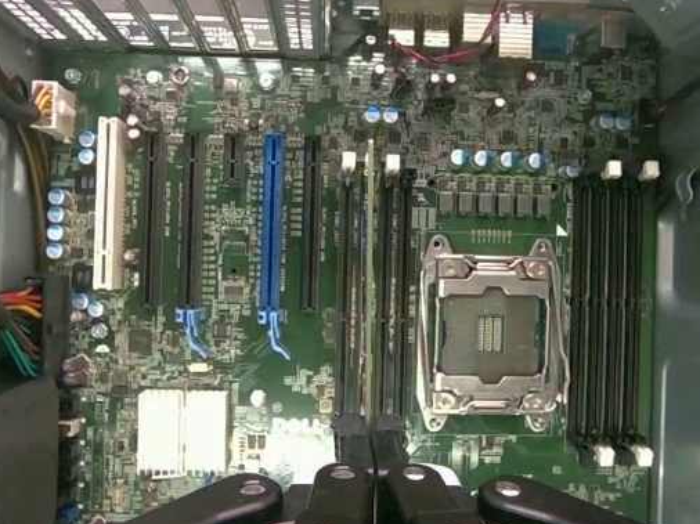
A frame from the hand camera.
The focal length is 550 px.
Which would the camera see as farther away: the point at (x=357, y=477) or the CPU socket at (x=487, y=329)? CPU socket at (x=487, y=329)
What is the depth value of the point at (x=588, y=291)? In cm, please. 29.2
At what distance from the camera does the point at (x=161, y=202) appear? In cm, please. 27.9
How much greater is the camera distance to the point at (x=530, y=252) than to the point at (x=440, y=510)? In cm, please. 19.8
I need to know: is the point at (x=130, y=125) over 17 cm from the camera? yes
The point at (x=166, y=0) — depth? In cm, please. 22.8
